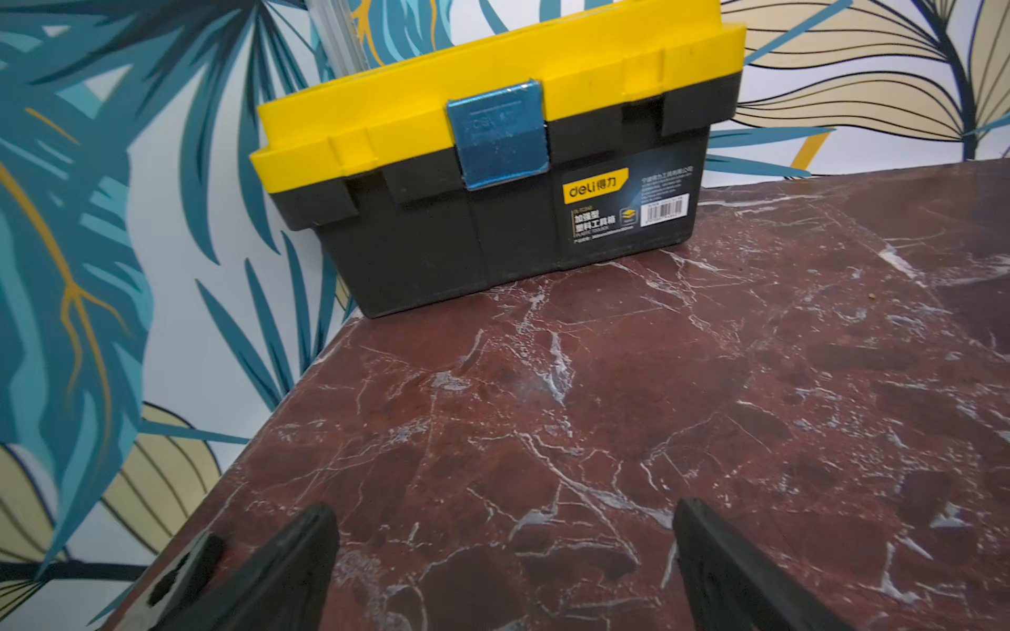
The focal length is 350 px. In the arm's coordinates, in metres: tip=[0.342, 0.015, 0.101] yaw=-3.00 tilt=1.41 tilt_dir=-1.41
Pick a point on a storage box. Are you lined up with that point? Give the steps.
Storage box: at (496, 161)
Going straight down, the gripper lands at: (540, 629)
Error right in the image: about 0.000 m
Error up in the image: about 0.224 m
Image right, in the arm's axes = (cos(yaw), sin(yaw)) = (cos(-3.00), sin(-3.00)) = (-0.990, -0.141)
Image up, in the arm's axes = (-sin(yaw), cos(yaw)) = (0.141, -0.990)
Move = error right * image right + error up * image up = 0.000 * (-0.990, -0.141) + 0.224 * (0.141, -0.990) = (0.032, -0.222) m
New position = tip + move = (0.342, 0.015) + (0.032, -0.222) = (0.374, -0.207) m
Distance to move = sqrt(0.032^2 + (-0.222)^2) = 0.224 m
Lined up (within 0.02 m)? 0.224 >= 0.02, so no
